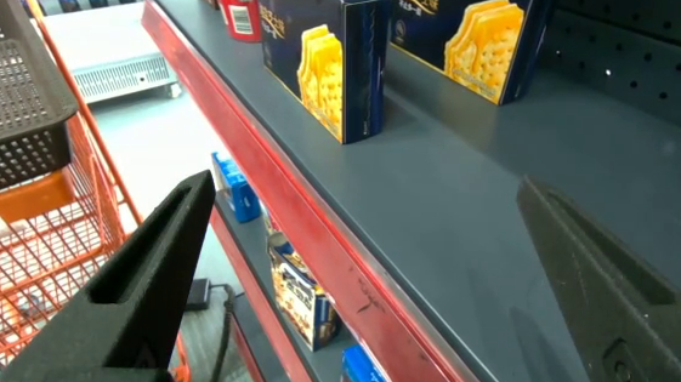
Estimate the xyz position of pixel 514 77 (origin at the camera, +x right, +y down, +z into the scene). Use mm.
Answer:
(139, -91, 319)

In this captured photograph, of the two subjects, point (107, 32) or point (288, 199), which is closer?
point (288, 199)

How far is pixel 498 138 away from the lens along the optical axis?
0.971ft

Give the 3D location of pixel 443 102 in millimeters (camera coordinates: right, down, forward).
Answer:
(87, -74, 336)

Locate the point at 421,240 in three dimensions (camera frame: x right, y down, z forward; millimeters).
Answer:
(46, 28, 226)

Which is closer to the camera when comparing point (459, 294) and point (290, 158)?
point (459, 294)

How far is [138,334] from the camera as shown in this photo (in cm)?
7.4

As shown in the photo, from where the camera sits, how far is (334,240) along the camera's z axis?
9.29 inches

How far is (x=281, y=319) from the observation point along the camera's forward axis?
0.549 m

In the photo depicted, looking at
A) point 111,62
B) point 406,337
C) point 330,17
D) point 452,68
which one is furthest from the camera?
point 111,62

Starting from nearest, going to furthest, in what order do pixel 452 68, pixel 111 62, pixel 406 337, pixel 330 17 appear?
pixel 406 337, pixel 330 17, pixel 452 68, pixel 111 62

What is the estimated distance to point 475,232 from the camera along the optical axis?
22.9cm

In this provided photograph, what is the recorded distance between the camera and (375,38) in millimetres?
262

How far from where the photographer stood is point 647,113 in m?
0.316

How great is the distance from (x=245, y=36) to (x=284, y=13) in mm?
135

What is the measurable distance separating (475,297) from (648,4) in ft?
0.889

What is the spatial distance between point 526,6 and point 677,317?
0.900ft

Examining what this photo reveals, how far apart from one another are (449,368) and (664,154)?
229mm

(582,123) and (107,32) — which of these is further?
(107,32)

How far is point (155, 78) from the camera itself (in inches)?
64.70

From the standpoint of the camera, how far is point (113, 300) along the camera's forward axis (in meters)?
0.079

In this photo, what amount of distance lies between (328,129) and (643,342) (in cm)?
25.7

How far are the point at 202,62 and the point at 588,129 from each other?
1.118ft
